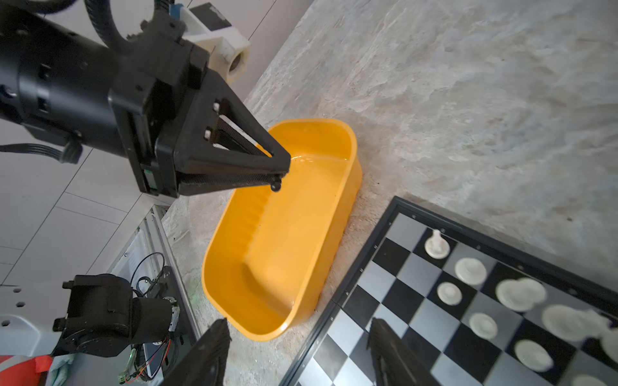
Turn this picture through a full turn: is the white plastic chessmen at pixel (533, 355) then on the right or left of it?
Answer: Right.
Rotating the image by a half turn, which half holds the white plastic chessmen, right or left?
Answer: Left.
